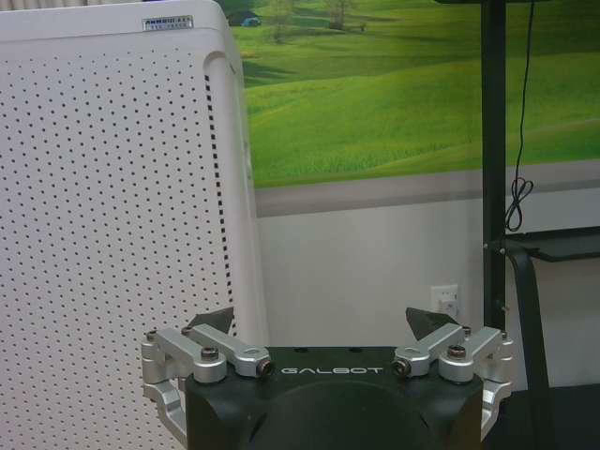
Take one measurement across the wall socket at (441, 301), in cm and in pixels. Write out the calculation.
Physical size: about 7.8 cm
Endpoints: (432, 302), (458, 301)
Size in the image = sqrt((458 - 432)^2 + (302 - 301)^2) = 26 px
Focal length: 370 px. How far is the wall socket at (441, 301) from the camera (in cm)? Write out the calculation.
Distance from the camera = focal length * physical size / size in the image = 370 * 7.8 / 26 = 111.0 cm
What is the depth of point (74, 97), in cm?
52.3
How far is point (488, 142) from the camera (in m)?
0.933
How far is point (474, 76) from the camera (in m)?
1.032
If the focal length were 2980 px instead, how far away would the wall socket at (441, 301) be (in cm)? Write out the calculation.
Distance from the camera = focal length * physical size / size in the image = 2980 * 7.8 / 26 = 894.0 cm
